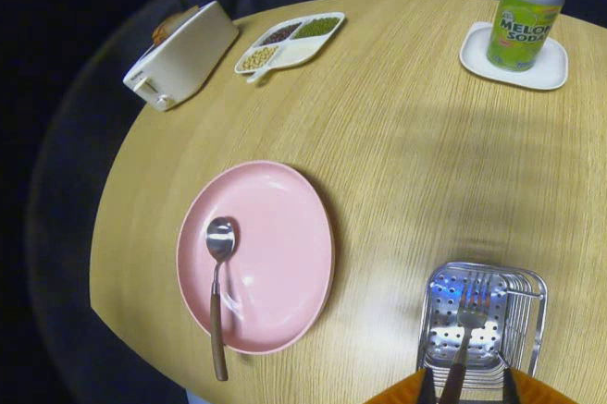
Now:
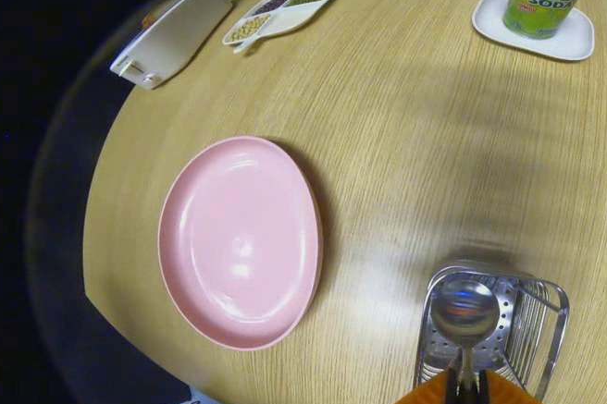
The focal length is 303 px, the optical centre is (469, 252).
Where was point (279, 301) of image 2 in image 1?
[291, 309]
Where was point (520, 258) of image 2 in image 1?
[509, 268]
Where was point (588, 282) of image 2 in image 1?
[572, 286]
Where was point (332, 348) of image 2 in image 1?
[340, 353]
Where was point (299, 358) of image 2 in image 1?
[308, 364]
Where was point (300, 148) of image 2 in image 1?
[313, 173]
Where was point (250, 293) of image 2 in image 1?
[263, 301]
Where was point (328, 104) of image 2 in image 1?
[337, 134]
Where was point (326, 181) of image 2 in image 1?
[336, 203]
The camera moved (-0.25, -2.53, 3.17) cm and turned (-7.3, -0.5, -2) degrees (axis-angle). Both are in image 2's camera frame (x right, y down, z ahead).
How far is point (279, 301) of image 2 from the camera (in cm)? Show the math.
In image 1: (291, 309)
Lens distortion: too large to triangulate
Depth by eye ≈ 22.7 cm
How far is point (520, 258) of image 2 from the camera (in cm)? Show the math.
In image 1: (509, 268)
Lens distortion: small
Corrected for the turn = (509, 268) rotated by (7.3, 0.5, 2) degrees = (512, 231)
Parallax in y = 231 - 258 = -27 px
Pixels from centre = 231 - 252 = -21 px
Depth = (focal length × move down - pixels from centre × move ahead) / parallax = (303 × (-2.53) - (-21) × 3.17) / (-27) = (-766.59 - (-66.57)) / (-27) = -700.02 / (-27) = 25.9 cm
